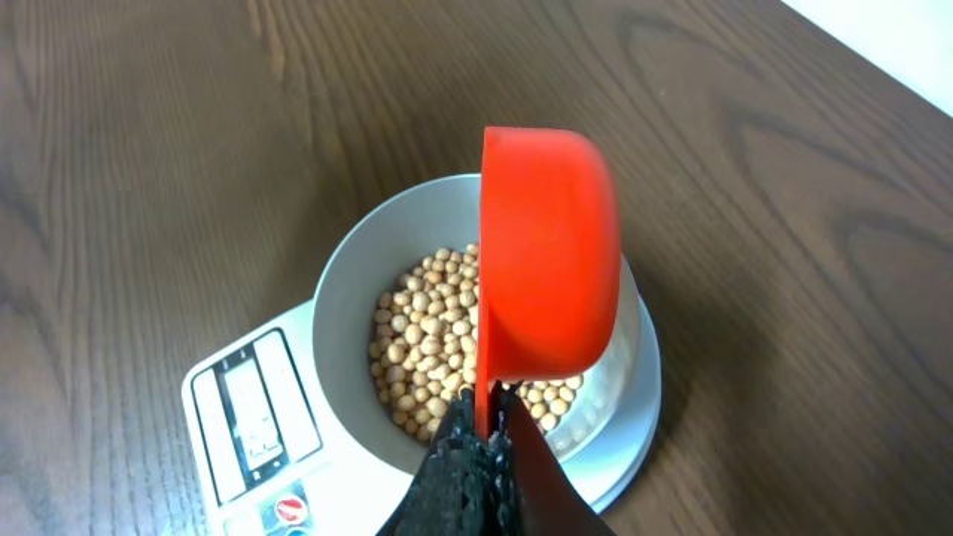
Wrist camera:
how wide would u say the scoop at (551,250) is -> Roughly 2.7cm.
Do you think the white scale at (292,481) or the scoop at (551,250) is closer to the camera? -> The scoop.
